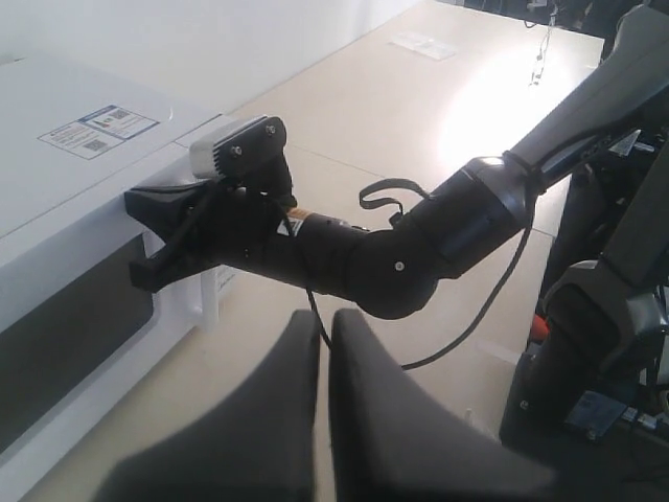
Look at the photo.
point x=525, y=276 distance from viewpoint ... 29.8 in
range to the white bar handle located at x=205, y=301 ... 21.0 in
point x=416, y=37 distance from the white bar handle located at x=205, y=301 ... 49.5 in
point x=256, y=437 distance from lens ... 2.5 in
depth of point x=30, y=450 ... 16.3 in
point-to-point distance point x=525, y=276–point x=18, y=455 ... 25.3 in
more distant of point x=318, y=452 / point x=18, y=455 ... point x=318, y=452
